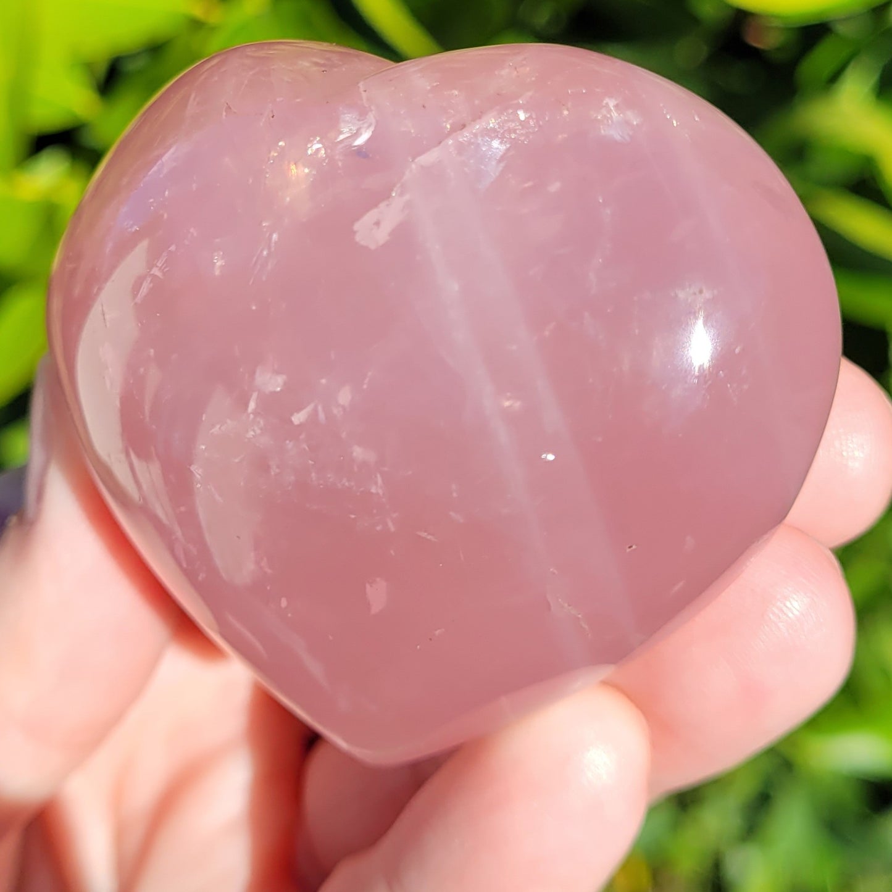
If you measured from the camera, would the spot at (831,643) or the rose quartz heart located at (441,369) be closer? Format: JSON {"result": "rose quartz heart located at (441,369)"}
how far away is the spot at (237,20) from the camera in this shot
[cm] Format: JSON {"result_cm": 16.3}
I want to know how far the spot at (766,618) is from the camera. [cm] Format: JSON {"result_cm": 15.1}
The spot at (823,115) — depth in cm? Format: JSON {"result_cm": 16.8}
